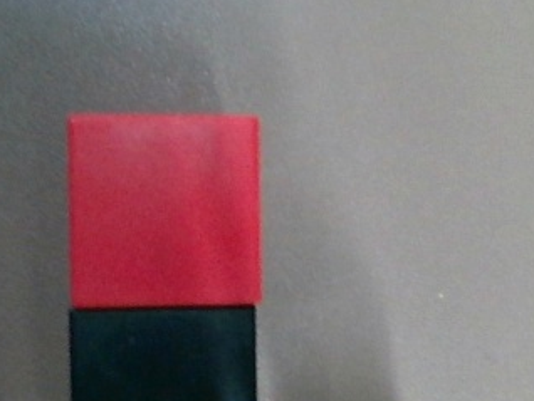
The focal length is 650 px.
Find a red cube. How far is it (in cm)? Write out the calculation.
Position in the image: (167, 210)
Endpoints: (69, 211), (261, 211)
Size in pixels = 261 - 69 = 192 px
Physical size ≈ 3.4 cm
Distance = focal length * physical size / size in pixels = 650 * 3.4 / 192 = 11.5 cm
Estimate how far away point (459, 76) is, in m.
0.16
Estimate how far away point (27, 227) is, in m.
0.15
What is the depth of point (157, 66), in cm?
15.3
